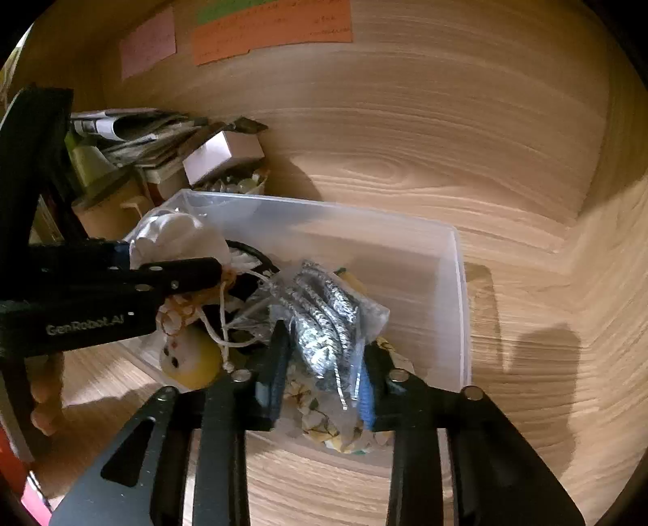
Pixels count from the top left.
**Please report the distance between the lens and pixel 363,84. I need it in cm.**
20.4

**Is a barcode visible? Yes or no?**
no

